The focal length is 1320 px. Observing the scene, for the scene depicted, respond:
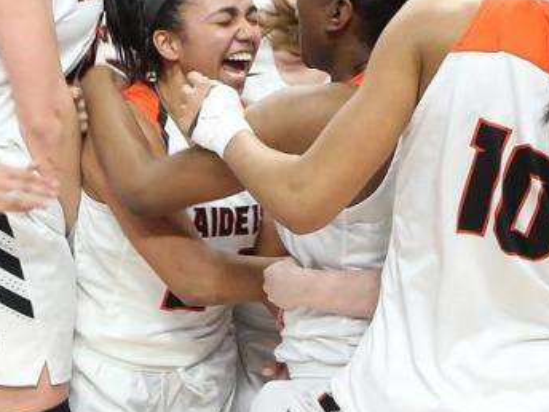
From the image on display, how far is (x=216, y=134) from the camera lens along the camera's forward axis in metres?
2.40

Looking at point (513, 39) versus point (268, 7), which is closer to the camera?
point (513, 39)

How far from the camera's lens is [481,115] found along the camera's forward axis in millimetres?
2108

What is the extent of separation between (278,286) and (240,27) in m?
0.60

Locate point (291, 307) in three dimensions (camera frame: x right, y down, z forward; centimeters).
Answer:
(3, 20, 264)

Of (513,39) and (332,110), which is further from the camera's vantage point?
(332,110)

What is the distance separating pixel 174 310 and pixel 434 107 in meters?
1.03

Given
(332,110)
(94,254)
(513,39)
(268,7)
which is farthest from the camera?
(268,7)

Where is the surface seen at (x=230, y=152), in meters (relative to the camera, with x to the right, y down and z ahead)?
(-0.08, -0.10, 2.36)

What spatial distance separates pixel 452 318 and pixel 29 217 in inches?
39.4

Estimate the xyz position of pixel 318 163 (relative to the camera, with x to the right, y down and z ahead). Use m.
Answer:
(0.07, -0.07, 2.21)

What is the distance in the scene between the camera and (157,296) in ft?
9.69

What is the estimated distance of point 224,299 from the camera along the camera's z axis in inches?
111

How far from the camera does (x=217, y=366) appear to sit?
3083mm

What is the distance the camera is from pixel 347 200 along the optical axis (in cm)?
223

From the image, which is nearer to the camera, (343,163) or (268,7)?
(343,163)

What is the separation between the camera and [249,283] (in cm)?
284

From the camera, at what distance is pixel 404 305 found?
227 centimetres

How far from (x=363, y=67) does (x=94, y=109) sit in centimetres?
56

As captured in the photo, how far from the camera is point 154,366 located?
2967 millimetres

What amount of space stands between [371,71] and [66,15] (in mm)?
843

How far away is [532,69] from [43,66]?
1.01 metres

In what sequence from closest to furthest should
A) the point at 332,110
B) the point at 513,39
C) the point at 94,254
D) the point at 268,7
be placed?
the point at 513,39 < the point at 332,110 < the point at 94,254 < the point at 268,7
